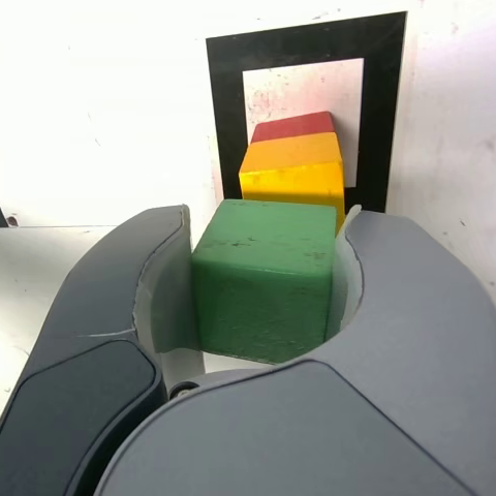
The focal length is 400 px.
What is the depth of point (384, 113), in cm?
21.3
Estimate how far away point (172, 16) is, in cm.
20.9
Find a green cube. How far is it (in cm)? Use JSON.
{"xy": [262, 255], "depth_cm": 11.7}
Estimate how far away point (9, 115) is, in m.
0.258
